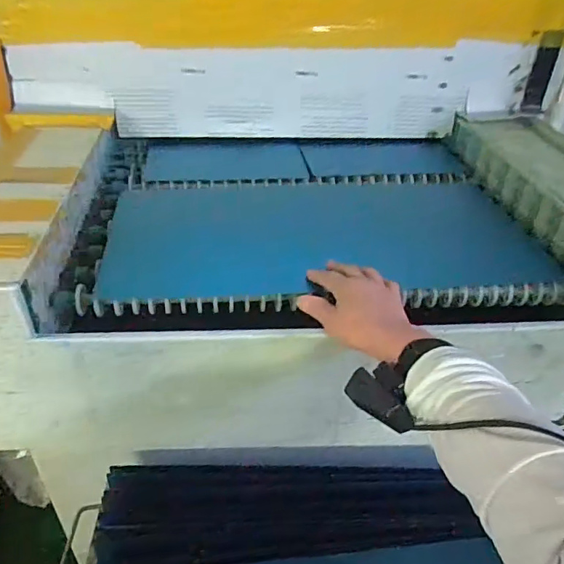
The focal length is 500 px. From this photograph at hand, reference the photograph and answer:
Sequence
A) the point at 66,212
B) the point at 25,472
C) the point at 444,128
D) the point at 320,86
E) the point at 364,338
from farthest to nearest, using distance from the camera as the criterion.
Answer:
1. the point at 444,128
2. the point at 320,86
3. the point at 25,472
4. the point at 66,212
5. the point at 364,338

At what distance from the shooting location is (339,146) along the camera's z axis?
1143 mm

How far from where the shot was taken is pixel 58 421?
62.4 centimetres

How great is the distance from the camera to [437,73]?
107.1 cm

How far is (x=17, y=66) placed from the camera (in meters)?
0.923

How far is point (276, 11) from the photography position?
929 mm

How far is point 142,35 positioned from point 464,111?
673 millimetres

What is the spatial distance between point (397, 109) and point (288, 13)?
31.1cm

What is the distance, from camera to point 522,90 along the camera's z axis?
114.4cm

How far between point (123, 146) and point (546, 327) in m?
0.833

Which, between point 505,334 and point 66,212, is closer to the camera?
point 505,334

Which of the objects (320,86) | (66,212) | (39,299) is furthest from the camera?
(320,86)

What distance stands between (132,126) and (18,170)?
35.6 centimetres

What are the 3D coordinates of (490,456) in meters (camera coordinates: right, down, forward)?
(0.152, 0.128, 0.371)

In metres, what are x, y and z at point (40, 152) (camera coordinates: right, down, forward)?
(-0.380, -0.202, 0.784)

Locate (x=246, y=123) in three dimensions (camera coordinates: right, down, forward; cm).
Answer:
(-7.4, -32.7, 106.2)

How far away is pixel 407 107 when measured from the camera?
1110 mm

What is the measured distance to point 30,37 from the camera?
89.9 cm

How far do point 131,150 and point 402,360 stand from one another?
30.90 inches

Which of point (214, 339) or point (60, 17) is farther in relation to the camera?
point (60, 17)

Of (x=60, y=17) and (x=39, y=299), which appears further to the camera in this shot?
(x=60, y=17)

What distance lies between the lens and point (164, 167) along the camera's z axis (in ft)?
3.322
